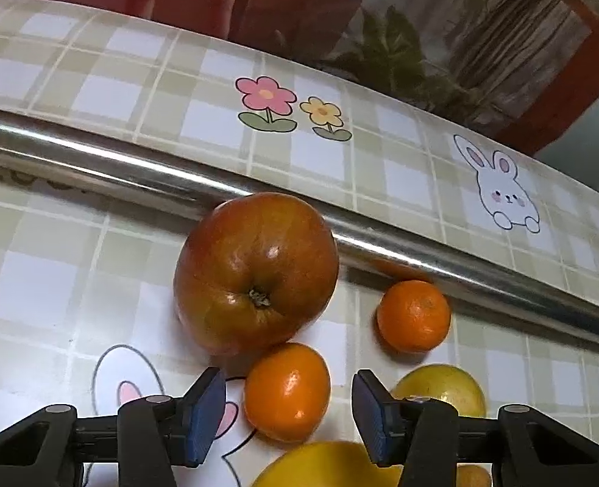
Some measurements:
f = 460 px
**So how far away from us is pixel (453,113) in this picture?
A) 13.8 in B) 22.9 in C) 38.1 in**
B) 22.9 in

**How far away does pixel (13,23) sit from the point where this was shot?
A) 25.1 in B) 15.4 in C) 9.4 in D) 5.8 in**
C) 9.4 in

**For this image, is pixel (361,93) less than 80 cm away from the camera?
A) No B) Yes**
B) Yes

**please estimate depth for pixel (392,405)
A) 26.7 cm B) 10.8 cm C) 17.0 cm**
B) 10.8 cm

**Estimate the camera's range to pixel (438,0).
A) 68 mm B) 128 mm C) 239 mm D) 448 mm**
D) 448 mm

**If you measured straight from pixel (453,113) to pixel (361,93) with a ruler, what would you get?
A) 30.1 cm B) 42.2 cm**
A) 30.1 cm

